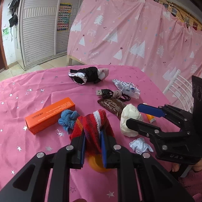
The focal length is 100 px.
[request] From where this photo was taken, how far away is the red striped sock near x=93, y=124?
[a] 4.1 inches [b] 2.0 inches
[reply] [a]
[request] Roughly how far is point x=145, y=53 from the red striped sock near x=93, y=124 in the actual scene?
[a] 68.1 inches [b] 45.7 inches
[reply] [b]
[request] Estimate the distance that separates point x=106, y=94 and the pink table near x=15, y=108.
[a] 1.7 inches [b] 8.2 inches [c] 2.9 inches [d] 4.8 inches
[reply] [b]
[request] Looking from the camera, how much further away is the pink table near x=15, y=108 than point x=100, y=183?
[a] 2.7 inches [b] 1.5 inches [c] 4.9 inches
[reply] [b]
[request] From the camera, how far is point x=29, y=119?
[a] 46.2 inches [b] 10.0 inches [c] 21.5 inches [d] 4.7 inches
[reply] [d]
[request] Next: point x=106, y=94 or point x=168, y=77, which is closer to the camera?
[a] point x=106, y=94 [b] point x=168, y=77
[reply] [a]
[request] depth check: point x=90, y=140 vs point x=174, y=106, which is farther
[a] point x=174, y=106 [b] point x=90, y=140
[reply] [a]
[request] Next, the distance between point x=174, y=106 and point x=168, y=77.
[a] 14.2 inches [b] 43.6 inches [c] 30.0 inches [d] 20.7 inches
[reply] [a]
